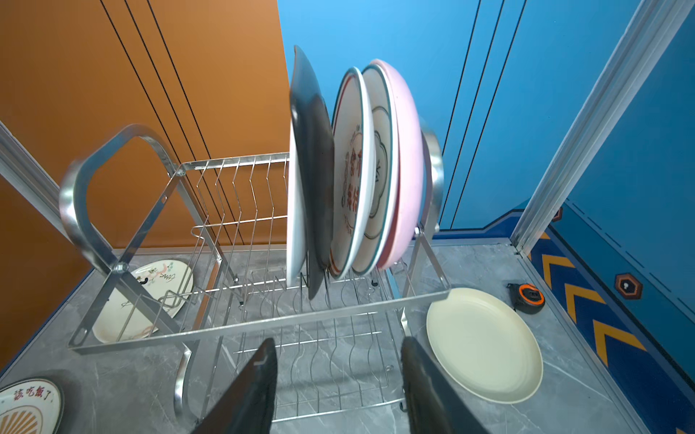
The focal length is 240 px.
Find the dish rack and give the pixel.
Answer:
[241,232]

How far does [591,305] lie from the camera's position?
0.51m

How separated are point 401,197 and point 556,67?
50.0 centimetres

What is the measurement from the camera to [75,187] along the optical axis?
0.20 meters

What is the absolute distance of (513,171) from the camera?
575 millimetres

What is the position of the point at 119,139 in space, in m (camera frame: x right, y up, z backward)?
(-0.231, 0.070, -0.256)

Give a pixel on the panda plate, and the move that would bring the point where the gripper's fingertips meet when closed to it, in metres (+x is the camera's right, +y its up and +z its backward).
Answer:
[165,278], offset (-0.434, -0.109, -0.517)

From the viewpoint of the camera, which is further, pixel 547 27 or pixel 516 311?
pixel 516 311

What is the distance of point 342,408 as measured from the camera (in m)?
0.41

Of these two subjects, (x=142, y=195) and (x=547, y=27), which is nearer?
(x=547, y=27)

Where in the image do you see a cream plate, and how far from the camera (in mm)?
[485, 345], 471 mm

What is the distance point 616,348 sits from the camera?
0.46 meters

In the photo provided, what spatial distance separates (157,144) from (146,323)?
0.42 metres

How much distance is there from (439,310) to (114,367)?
25.81 inches

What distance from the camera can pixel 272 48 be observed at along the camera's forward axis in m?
0.42

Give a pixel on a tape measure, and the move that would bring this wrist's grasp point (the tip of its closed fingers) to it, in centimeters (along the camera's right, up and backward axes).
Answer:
[529, 297], offset (40.0, -12.1, -41.8)

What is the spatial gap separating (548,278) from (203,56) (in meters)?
0.89

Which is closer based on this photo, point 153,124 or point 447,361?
point 447,361

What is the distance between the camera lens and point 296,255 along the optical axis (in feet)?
0.62

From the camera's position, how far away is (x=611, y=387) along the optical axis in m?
0.42

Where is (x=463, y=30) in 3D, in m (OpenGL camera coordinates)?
(0.208, 0.283, -0.409)
